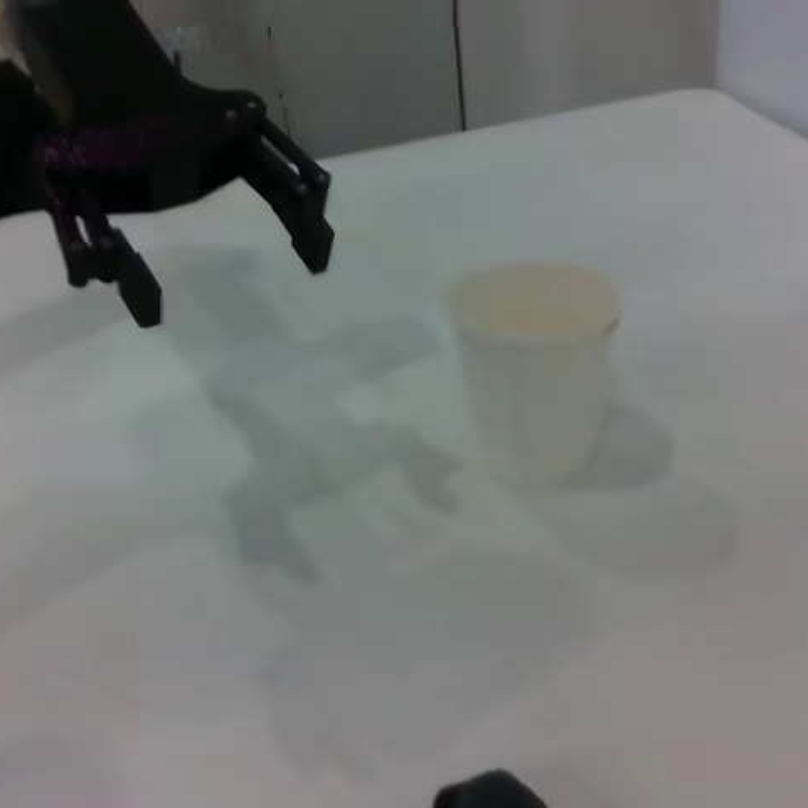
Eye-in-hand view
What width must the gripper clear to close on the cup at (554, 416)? 6.0 cm
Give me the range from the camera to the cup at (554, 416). 43.0 cm
